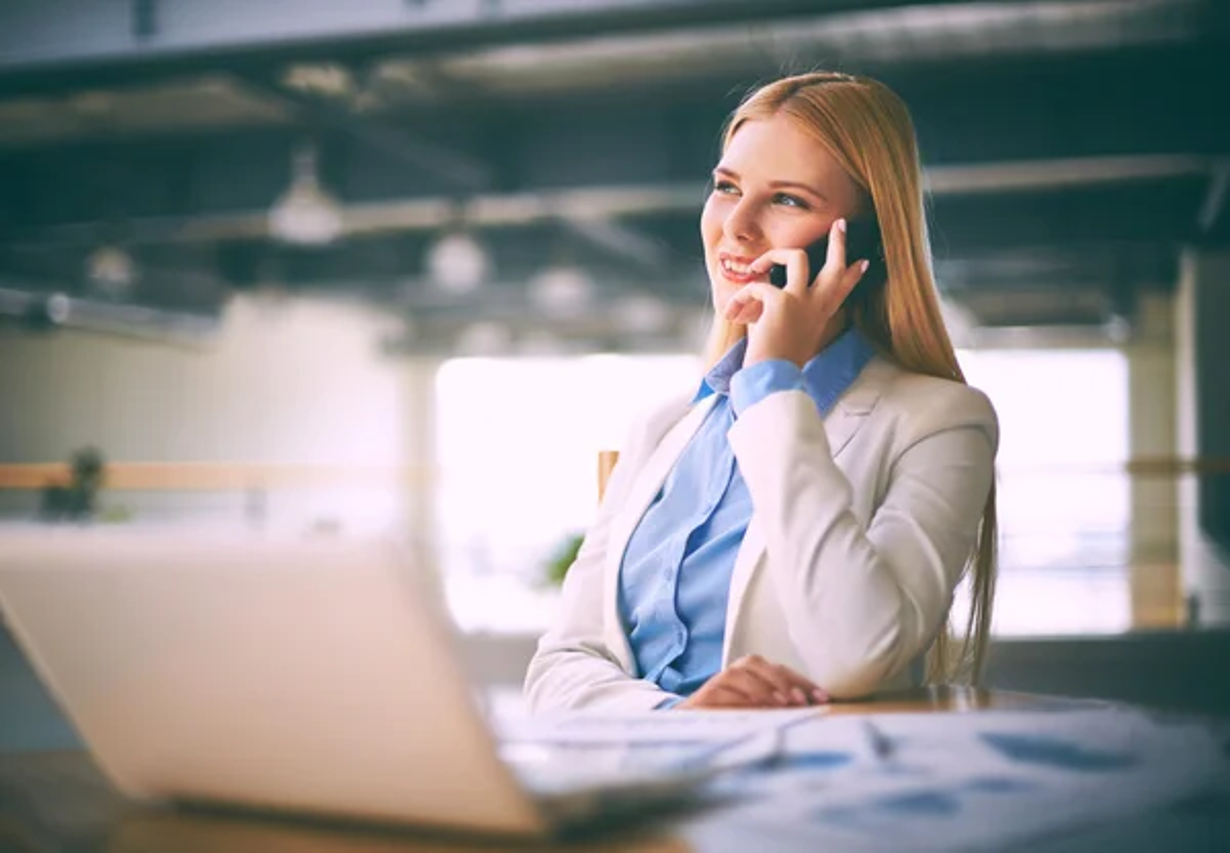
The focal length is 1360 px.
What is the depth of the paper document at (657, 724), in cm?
99.3
